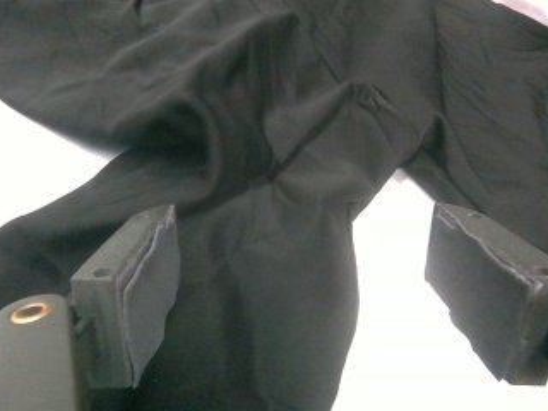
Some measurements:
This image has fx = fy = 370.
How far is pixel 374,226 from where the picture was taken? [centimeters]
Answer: 17.5 centimeters
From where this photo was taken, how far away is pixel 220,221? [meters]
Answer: 0.159 meters
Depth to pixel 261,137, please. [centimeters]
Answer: 18.2 centimeters
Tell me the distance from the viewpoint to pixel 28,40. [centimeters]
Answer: 18.2 centimeters
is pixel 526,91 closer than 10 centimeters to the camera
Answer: No
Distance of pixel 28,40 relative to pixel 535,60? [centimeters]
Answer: 31.6 centimeters
